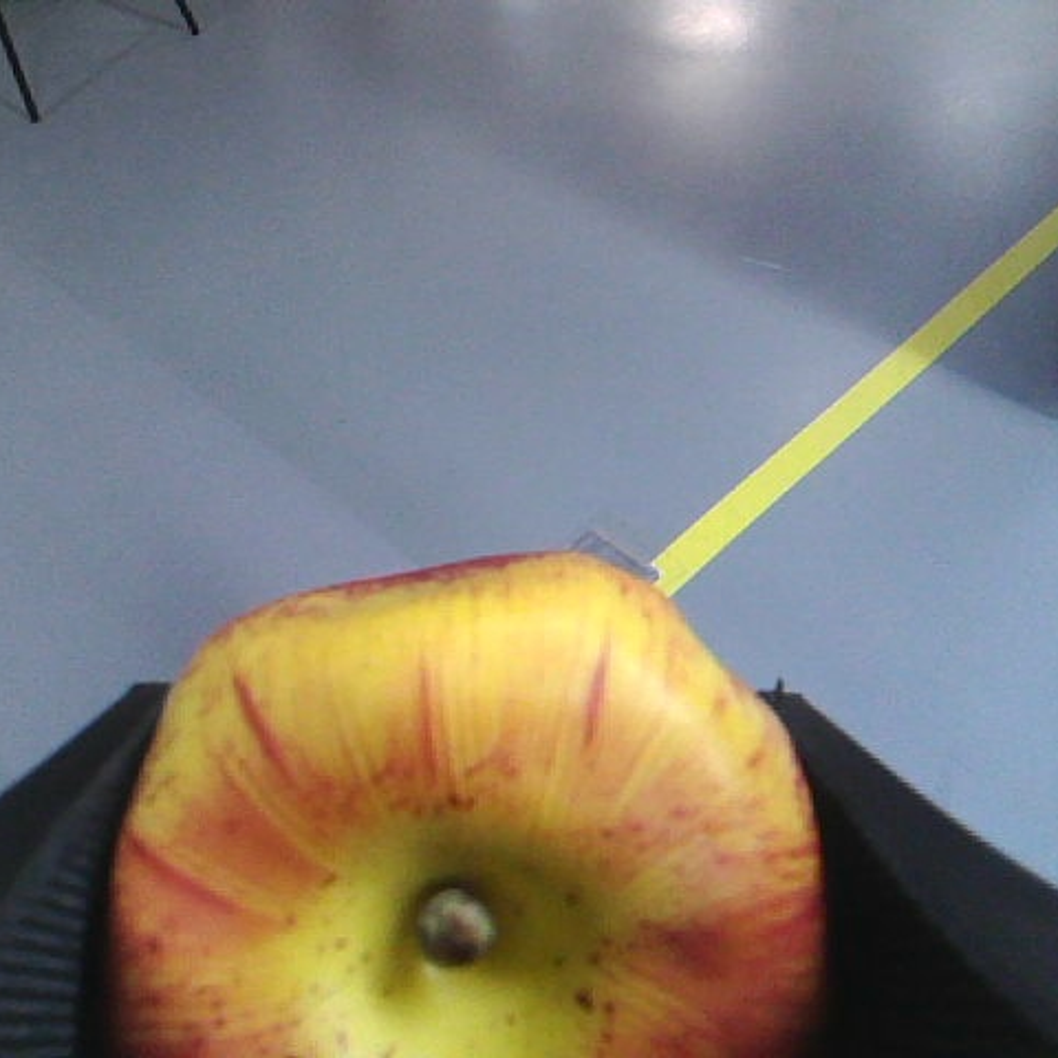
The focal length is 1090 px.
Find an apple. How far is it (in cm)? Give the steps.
Pixel: (461, 810)
Edge pixels: (131, 805), (810, 805)
Apparent size = 810 - 131 = 679 px
Physical size ~ 5.8 cm
Distance = focal length * physical size / apparent size = 1090 * 5.8 / 679 = 9.3 cm
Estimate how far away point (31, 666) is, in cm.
140.6
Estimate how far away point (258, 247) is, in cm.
200.5
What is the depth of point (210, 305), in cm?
189.8
